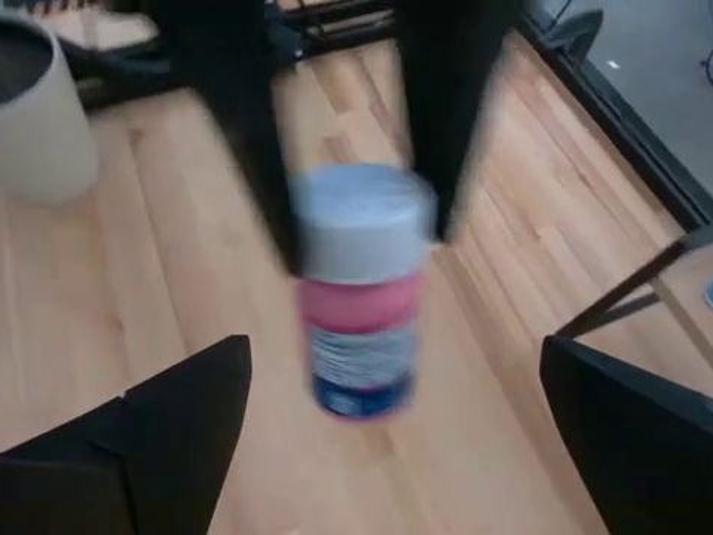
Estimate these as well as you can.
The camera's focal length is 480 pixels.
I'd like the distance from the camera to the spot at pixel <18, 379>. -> ~16.1 inches
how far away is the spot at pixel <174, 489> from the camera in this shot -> ~2.8 inches
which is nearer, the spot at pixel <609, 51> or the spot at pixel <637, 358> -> the spot at pixel <637, 358>
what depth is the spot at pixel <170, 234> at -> ~19.1 inches
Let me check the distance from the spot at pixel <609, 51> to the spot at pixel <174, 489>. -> ~95.1 inches
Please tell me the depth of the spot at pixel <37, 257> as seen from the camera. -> ~18.3 inches
